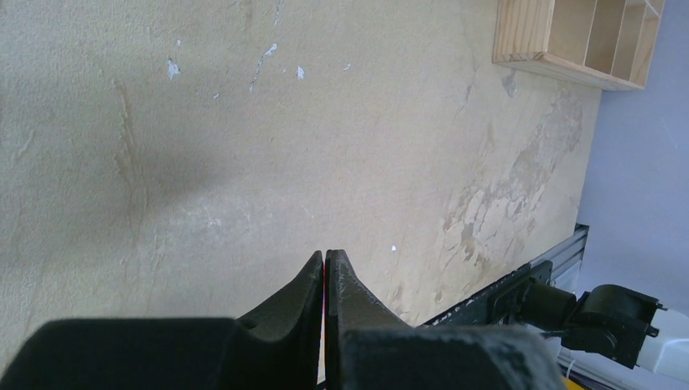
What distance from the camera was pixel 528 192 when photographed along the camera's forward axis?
0.476m

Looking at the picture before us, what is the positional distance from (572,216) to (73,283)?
0.723 meters

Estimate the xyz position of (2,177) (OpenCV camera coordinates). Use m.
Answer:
(-0.132, -0.008, 0.131)

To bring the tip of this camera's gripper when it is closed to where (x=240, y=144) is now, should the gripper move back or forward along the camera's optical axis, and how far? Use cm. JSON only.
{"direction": "forward", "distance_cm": 4.2}

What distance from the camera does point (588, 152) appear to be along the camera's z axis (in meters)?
0.624

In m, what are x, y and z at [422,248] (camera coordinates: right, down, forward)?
(0.068, 0.047, 0.331)

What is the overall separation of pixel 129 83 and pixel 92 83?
14 millimetres

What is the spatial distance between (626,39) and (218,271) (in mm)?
600

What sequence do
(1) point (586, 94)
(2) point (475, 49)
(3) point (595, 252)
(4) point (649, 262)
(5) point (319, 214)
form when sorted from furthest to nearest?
(3) point (595, 252)
(4) point (649, 262)
(1) point (586, 94)
(2) point (475, 49)
(5) point (319, 214)

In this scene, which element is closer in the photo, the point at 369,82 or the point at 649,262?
the point at 369,82

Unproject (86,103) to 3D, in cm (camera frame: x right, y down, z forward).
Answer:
(-10.9, -3.9, 14.3)

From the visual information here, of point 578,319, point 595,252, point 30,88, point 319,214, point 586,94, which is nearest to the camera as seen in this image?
point 30,88

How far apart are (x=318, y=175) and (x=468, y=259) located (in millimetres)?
245

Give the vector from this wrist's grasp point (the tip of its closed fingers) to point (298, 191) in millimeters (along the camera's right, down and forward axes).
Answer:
(-25, -30, 75)

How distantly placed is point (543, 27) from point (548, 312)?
356mm

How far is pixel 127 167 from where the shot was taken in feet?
0.516

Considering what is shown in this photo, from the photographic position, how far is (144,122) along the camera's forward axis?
0.519ft

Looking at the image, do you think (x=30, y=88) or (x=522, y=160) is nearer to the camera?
(x=30, y=88)

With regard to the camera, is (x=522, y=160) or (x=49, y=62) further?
(x=522, y=160)

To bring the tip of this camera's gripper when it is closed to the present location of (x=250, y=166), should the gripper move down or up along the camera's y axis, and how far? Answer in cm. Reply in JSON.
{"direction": "up", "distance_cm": 4.3}

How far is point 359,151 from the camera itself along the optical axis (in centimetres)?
25.1

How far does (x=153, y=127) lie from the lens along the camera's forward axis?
0.528ft

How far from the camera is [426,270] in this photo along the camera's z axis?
1.129 ft

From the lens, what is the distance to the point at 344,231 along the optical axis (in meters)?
0.258

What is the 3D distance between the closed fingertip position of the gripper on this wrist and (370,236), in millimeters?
131

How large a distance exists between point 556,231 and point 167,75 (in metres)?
0.630

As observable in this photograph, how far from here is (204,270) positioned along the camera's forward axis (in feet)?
0.631
